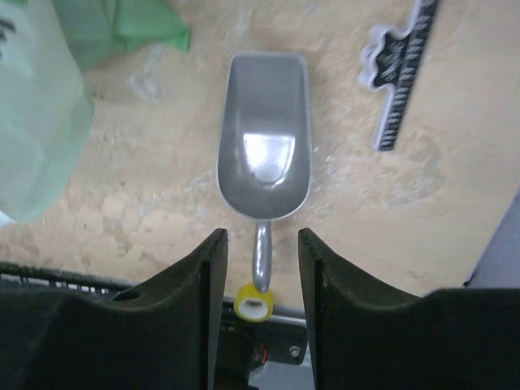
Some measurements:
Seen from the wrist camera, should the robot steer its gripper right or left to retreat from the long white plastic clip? left
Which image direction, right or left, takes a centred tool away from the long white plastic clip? left
